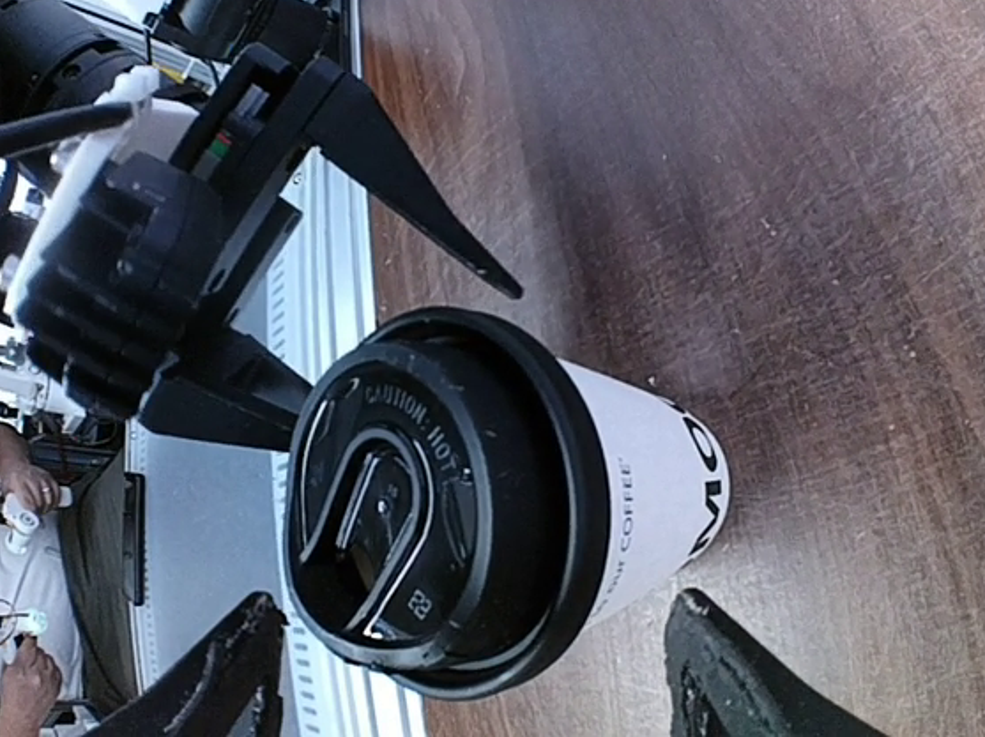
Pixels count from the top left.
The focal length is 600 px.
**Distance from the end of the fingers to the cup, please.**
My estimate: 2.4 centimeters.

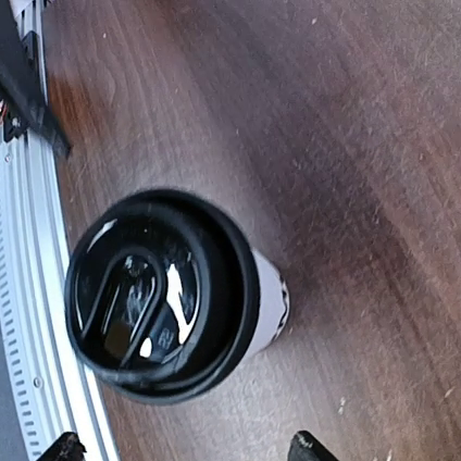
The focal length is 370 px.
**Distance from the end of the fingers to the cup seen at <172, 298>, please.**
My estimate: 5.3 centimeters.

